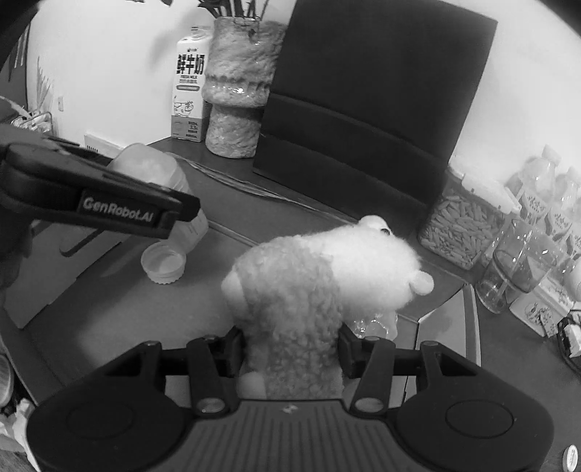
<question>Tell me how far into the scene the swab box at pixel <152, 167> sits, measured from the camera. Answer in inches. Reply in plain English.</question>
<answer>Its depth is about 6.0in.</answer>
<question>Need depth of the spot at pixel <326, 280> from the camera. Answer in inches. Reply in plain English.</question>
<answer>Maybe 4.6in.</answer>
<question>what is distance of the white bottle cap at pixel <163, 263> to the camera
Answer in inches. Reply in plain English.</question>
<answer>I'd estimate 8.4in.</answer>
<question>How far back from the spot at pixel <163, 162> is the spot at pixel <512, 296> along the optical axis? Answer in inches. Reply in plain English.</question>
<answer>About 4.6in further away.</answer>
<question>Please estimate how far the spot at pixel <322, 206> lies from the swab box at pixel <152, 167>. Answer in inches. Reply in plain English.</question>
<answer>approx 10.1in</answer>
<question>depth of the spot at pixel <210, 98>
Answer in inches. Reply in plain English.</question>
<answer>Close to 13.5in.</answer>
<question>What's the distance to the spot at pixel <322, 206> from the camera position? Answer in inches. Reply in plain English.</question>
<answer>Depth: 14.5in.</answer>
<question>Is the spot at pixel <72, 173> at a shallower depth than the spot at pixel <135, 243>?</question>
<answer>Yes.</answer>
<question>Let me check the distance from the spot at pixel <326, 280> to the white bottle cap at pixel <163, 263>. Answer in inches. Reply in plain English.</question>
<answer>The distance is about 6.2in.</answer>
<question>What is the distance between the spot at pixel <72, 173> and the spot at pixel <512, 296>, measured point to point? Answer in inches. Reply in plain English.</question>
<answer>My estimate is 17.3in.</answer>
